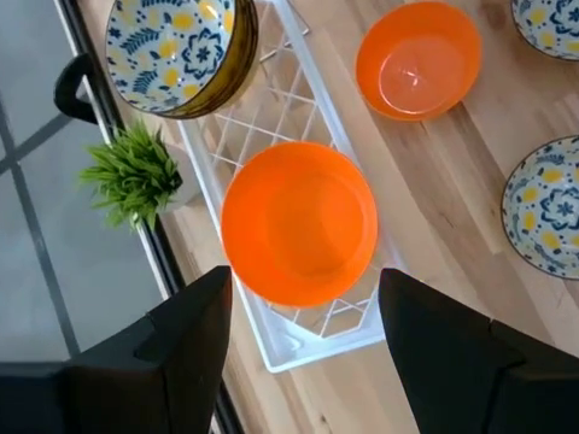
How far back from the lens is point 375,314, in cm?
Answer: 31.1 cm
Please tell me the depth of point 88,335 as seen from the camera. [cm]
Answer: 169.8 cm
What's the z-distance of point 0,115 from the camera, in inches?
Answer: 73.8 in
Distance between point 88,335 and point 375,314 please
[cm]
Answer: 174.8 cm
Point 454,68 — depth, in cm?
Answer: 41.7 cm
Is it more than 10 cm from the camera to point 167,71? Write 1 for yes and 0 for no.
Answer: 1
